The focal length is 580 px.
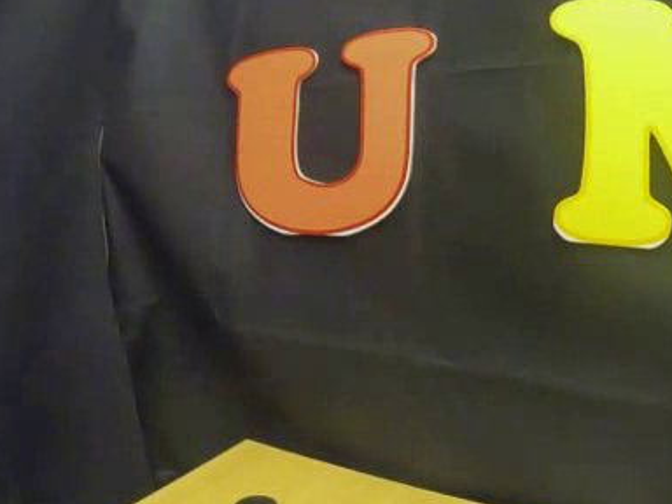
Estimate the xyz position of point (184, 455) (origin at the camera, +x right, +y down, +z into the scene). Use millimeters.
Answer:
(-277, 395, 907)

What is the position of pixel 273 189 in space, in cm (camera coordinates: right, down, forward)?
(-8.4, -9.8, 76.3)

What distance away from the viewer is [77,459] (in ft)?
2.821

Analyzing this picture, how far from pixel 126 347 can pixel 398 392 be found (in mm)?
501

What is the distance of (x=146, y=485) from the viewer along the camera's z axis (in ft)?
2.894

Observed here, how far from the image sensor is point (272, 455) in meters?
0.766

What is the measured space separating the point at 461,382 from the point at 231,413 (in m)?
0.395

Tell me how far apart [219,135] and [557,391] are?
24.17 inches

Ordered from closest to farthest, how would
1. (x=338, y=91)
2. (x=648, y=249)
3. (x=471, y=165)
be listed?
1. (x=648, y=249)
2. (x=471, y=165)
3. (x=338, y=91)

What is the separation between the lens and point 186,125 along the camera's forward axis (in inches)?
32.65

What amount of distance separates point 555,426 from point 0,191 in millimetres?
915

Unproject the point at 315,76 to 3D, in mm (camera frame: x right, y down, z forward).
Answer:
(-30, -268, 715)

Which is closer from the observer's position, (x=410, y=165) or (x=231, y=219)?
(x=410, y=165)

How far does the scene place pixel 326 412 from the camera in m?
0.734

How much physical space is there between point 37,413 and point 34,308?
206mm

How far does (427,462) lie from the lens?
65.0 centimetres

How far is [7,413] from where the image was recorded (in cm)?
81.7

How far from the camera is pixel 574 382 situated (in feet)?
1.779

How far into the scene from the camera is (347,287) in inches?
27.59

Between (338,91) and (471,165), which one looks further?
(338,91)

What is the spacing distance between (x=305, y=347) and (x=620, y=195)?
45.4 centimetres

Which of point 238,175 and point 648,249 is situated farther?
point 238,175

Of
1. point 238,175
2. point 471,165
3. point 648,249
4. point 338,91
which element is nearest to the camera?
point 648,249
